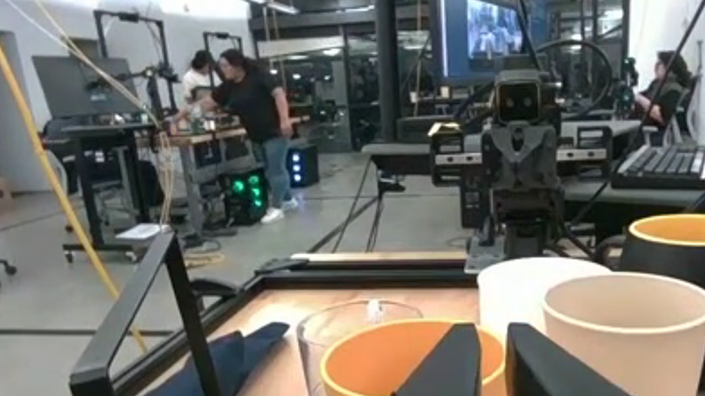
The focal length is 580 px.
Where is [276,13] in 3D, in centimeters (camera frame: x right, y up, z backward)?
(-76.0, 191.2, -648.0)

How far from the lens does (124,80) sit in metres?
5.182

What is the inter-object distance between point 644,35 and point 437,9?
4.834 meters

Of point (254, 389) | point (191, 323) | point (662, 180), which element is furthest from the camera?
point (662, 180)

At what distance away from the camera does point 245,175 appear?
5.817 metres

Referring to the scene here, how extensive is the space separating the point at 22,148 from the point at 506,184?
20.414 ft

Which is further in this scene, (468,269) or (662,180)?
(662,180)

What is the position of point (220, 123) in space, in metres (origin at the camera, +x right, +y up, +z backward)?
(-1.192, 0.676, -5.735)

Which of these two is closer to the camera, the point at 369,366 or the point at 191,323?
the point at 369,366

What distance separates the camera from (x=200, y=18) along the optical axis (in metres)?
6.360

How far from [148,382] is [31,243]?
5.517 metres

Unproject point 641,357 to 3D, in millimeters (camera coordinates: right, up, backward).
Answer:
(125, -69, -232)

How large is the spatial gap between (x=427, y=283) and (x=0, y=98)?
606.7cm

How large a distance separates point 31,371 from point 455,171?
9.554 ft

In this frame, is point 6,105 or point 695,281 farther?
point 6,105

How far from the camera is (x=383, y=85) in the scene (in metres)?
1.333

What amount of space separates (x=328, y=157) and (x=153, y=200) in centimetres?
189.9

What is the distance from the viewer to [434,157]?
611 mm

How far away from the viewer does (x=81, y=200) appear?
16.308 ft

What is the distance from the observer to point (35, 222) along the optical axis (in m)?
5.739

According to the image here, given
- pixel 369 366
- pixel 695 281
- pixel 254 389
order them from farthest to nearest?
pixel 254 389, pixel 695 281, pixel 369 366

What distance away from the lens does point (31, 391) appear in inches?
106.29

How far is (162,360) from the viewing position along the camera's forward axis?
602 mm
